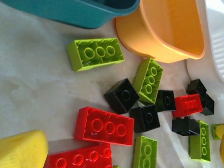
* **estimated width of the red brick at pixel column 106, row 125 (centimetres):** 3
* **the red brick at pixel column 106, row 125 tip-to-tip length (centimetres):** 7
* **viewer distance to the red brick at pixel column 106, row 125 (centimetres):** 21
